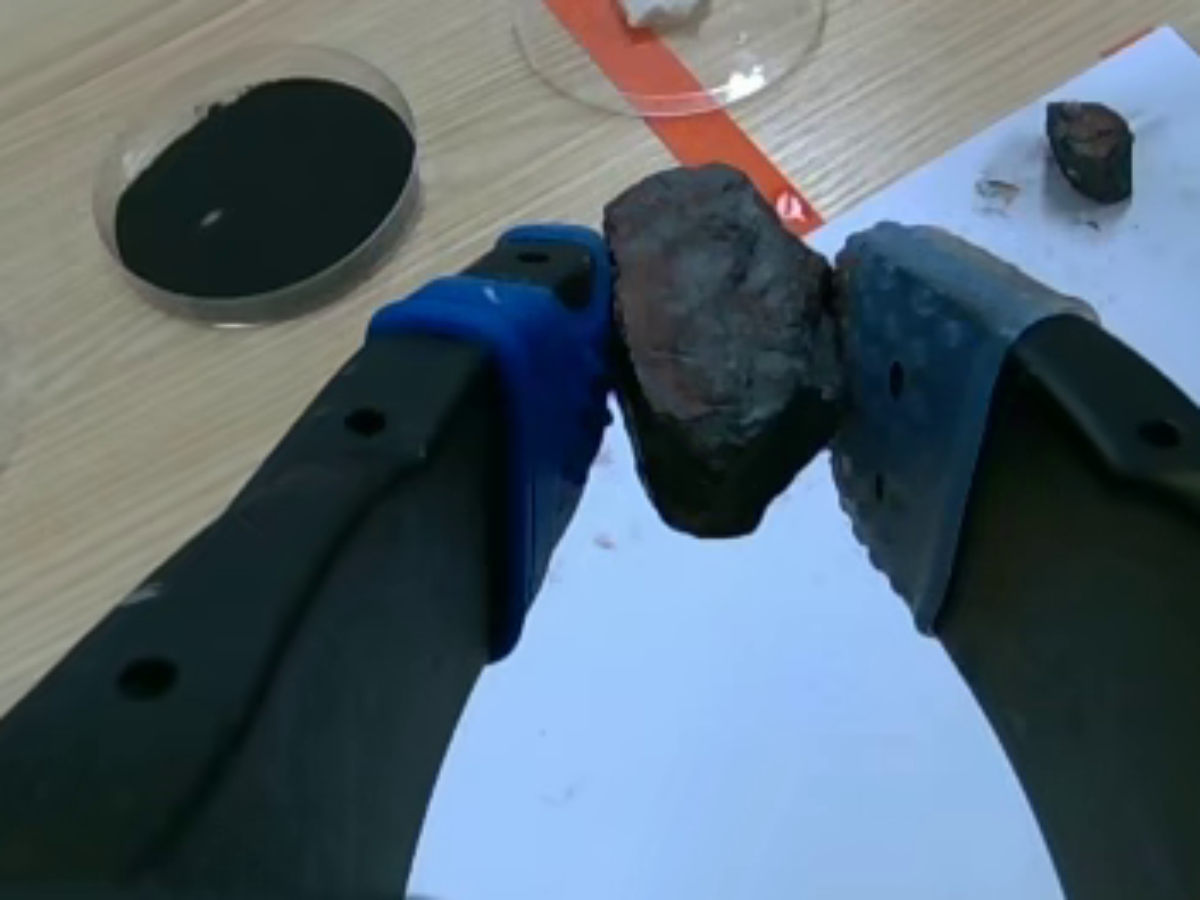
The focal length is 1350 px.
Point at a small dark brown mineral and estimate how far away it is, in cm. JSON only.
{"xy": [1092, 144], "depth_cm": 32.2}
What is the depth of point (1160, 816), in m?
0.086
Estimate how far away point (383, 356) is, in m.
0.100
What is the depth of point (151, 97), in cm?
38.3
